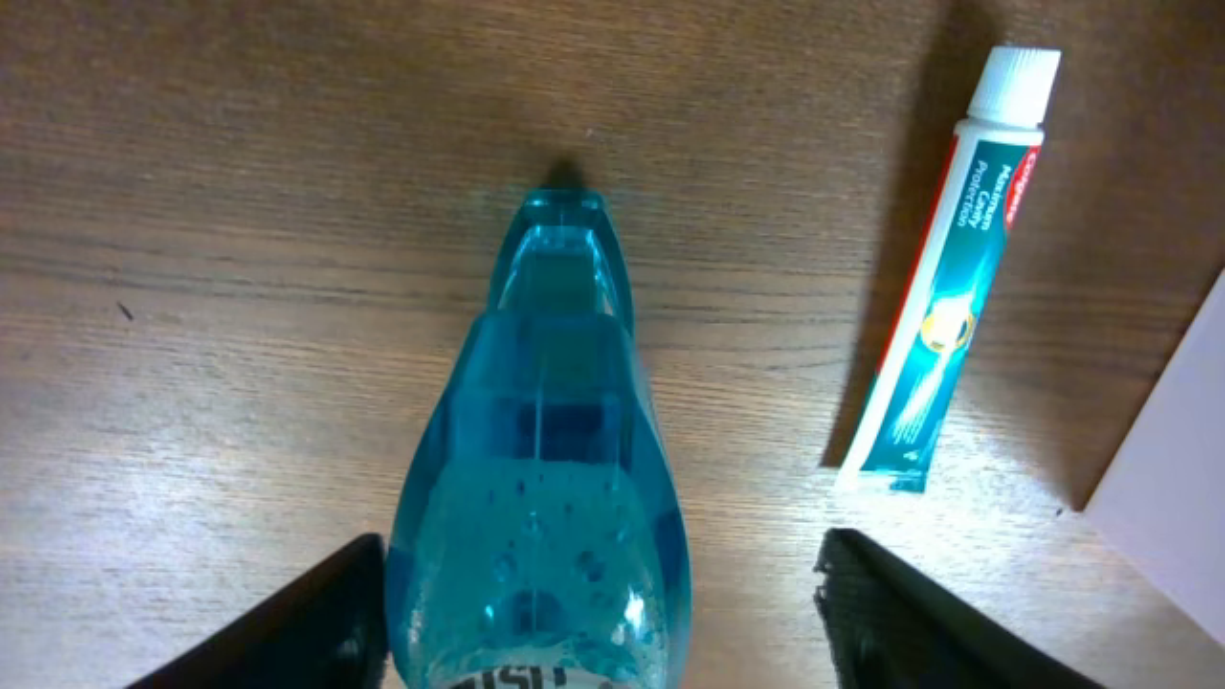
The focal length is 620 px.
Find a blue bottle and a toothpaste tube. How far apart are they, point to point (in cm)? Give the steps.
Blue bottle: at (542, 600), depth ≈ 7.4 cm
Toothpaste tube: at (998, 134), depth ≈ 16.2 cm
Gap in the image plane ≈ 13.9 cm
Depth gap = 16.2 − 7.4 = 8.8 cm
Straight-line distance = √(gap in the image plane² + depth gap²) = √(13.9² + 8.8²) = 16.5 cm
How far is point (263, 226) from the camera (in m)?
0.182
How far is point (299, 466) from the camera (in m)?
0.215
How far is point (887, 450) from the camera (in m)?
0.212
